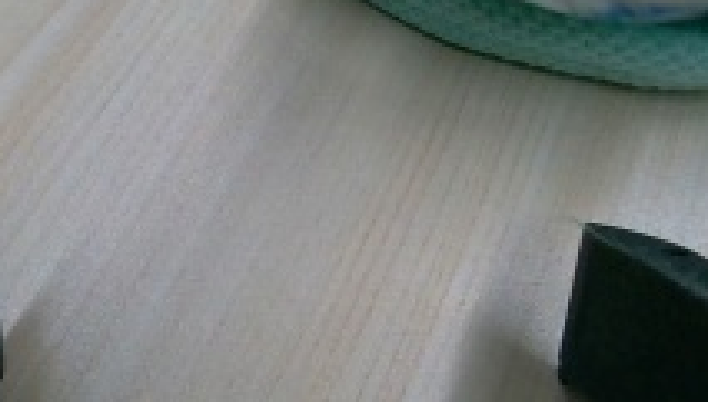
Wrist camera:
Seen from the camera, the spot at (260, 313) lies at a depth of 0.106 meters.
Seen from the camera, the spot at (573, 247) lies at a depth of 0.121 meters.
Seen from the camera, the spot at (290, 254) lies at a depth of 0.112 meters.
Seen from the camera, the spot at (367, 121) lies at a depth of 0.126 meters.
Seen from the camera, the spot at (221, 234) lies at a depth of 0.111 meters.
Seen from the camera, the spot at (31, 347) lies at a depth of 0.097 meters.
